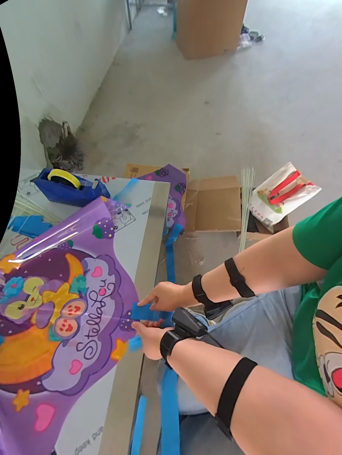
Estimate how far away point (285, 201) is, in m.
1.04
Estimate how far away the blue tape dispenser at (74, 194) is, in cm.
61.0
